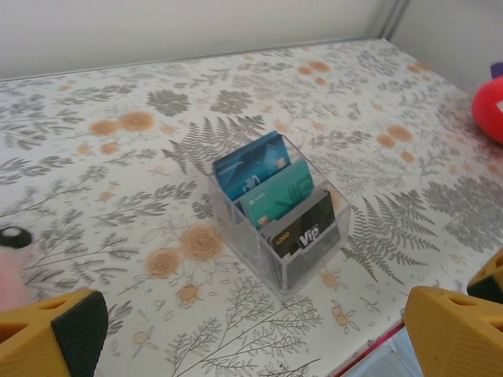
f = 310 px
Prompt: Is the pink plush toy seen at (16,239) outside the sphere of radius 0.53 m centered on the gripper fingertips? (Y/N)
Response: N.

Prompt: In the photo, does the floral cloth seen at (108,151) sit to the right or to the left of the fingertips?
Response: left

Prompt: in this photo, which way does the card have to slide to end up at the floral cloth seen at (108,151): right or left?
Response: left

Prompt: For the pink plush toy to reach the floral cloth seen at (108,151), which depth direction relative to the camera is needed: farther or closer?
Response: farther

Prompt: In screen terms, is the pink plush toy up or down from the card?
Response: down

